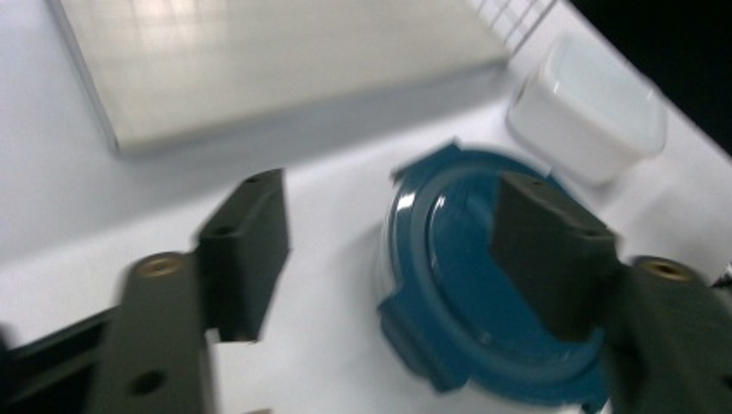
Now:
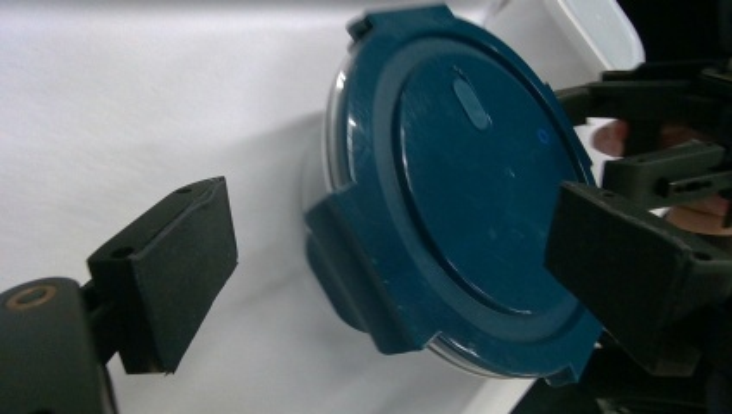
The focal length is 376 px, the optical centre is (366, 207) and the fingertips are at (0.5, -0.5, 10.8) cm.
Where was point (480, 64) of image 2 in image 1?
[490, 178]
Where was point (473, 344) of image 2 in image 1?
[497, 388]
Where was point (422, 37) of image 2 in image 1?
[441, 170]
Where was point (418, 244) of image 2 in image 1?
[451, 318]
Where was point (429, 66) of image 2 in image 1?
[448, 190]
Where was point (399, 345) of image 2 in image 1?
[444, 389]
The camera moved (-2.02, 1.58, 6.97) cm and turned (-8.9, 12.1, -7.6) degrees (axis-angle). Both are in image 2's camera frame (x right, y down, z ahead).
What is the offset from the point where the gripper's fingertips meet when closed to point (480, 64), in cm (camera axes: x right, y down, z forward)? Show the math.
Match in image 1: (490, 178)
Lens distortion: small
Without the rotation = (490, 178) rotated by (8.9, -12.1, 7.6) degrees = (415, 132)
Shift in y = 132 - 64 = 68 px
Pixels from centre = 132 - 207 = -75 px
Depth = (focal length · move down - pixels from centre · move ahead) / shift = (376 · 1.58 - (-75) · 6.97) / 68 = (594.08 - (-522.75)) / 68 = 1116.83 / 68 = 16.4 cm
Right of the camera = (x - centre x) · depth / focal length = (480 - 366) · 16.4 / 376 = 5.0 cm
Down from the camera = (y - centre y) · depth / focal length = (64 - 207) · 16.4 / 376 = -6.2 cm
Offset = (right, down, depth) - fingertips = (5.0, -6.2, 16.4) - (0.5, -0.5, 10.8) = (4.5, -5.7, 5.6) cm
Between the fingers? no
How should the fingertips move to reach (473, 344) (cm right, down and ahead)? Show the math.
Match in image 1: (497, 388)
Lens distortion: small
Without the rotation = (497, 388) rotated by (8.9, -12.1, 7.6) degrees = (389, 324)
Shift in x = 389 - 473 = -84 px
Pixels from centre = 389 - 366 = 23 px
Depth = (focal length · move right - pixels from centre · move ahead) / shift = (376 · (-2.02) - 23 · 6.97) / (-84) = (-759.52 - 160.31) / (-84) = -919.83 / (-84) = 11.0 cm
Right of the camera = (x - centre x) · depth / focal length = (473 - 366) · 11.0 / 376 = 3.1 cm
Down from the camera = (y - centre y) · depth / focal length = (344 - 207) · 11.0 / 376 = 4.0 cm
Offset = (right, down, depth) - fingertips = (3.1, 4.0, 11.0) - (0.5, -0.5, 10.8) = (2.6, 4.5, 0.2) cm
Between the fingers? no
